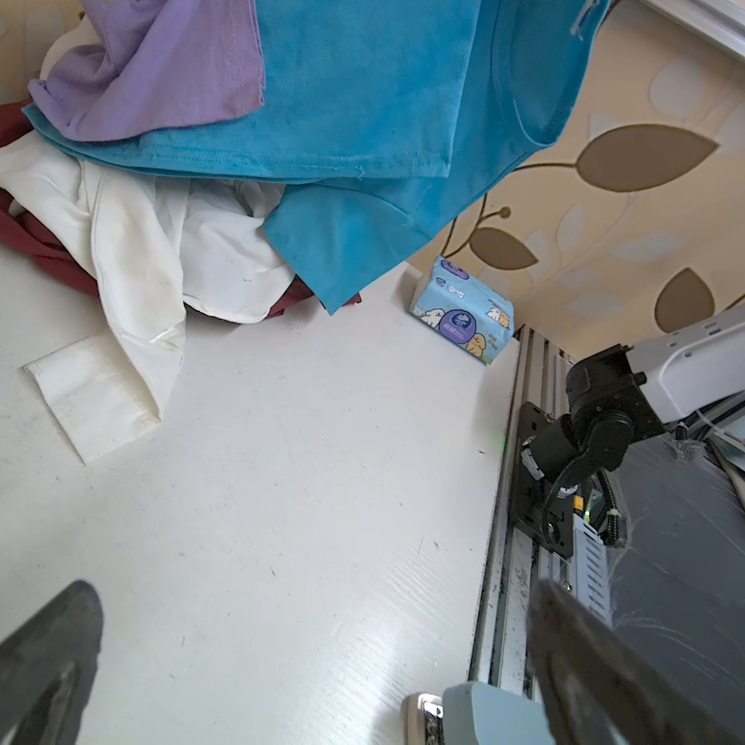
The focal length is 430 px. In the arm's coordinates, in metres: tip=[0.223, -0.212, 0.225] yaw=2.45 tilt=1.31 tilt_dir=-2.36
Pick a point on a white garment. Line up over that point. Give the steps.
White garment: at (136, 257)
Going straight down, the gripper lands: below the picture
Offset right in the picture: about -0.109 m
Offset up in the picture: about 0.293 m
Picture right, in the arm's axes = (cos(yaw), sin(yaw)) = (cos(2.45), sin(2.45)) = (-0.770, 0.638)
Picture up, in the arm's axes = (-sin(yaw), cos(yaw)) = (-0.638, -0.770)
Move = offset right * picture right + offset up * picture up = -0.109 * (-0.770, 0.638) + 0.293 * (-0.638, -0.770) = (-0.103, -0.295) m
Target = tip + move = (0.223, -0.212) + (-0.103, -0.295) = (0.120, -0.507) m
Distance to move = sqrt((-0.103)^2 + (-0.295)^2) = 0.312 m
Already lined up (within 0.02 m)? 0.312 >= 0.02, so no
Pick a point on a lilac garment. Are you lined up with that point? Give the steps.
Lilac garment: at (161, 65)
Going straight down, the gripper lands: below the picture
Offset right in the picture: about -0.119 m
Offset up in the picture: about 0.354 m
Picture right, in the arm's axes = (cos(yaw), sin(yaw)) = (cos(2.45), sin(2.45)) = (-0.770, 0.638)
Picture up, in the arm's axes = (-sin(yaw), cos(yaw)) = (-0.638, -0.770)
Move = offset right * picture right + offset up * picture up = -0.119 * (-0.770, 0.638) + 0.354 * (-0.638, -0.770) = (-0.134, -0.349) m
Target = tip + move = (0.223, -0.212) + (-0.134, -0.349) = (0.089, -0.561) m
Distance to move = sqrt((-0.134)^2 + (-0.349)^2) = 0.374 m
Lined up (within 0.02 m)? 0.374 >= 0.02, so no
